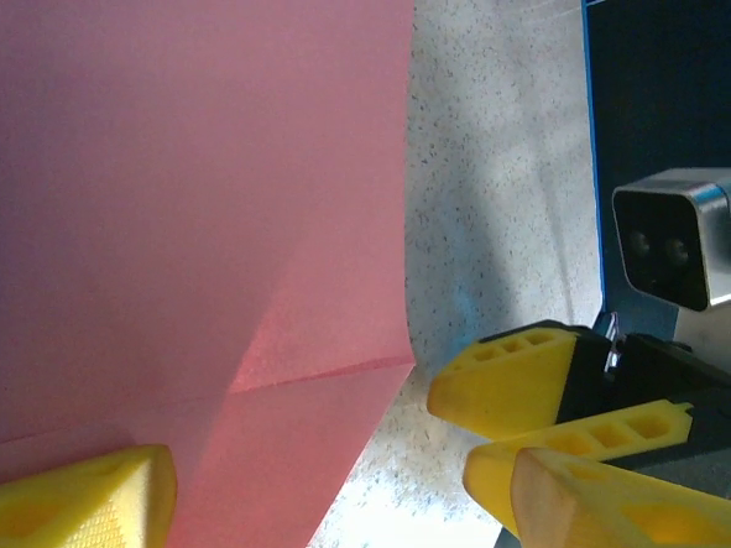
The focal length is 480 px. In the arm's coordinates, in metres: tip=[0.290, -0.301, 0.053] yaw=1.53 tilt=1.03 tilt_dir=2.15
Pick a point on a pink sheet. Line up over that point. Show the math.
Pink sheet: at (188, 275)
Going straight down, the gripper lands at: (208, 440)
Error right in the picture ≈ -0.009 m
Error up in the picture ≈ 0.040 m
Picture right, in the arm's axes = (cos(yaw), sin(yaw)) = (cos(1.53), sin(1.53)) = (0.041, 0.999)
Picture up, in the arm's axes = (-sin(yaw), cos(yaw)) = (-0.999, 0.041)
Move = error right × picture right + error up × picture up = -0.009 × (0.041, 0.999) + 0.040 × (-0.999, 0.041) = (-0.040, -0.007) m
Goal = tip + move = (0.290, -0.301) + (-0.040, -0.007) = (0.250, -0.308) m
Distance to move = √((-0.040)² + (-0.007)²) = 0.041 m
Already lined up (within 0.02 m)? 0.041 ≥ 0.02, so no
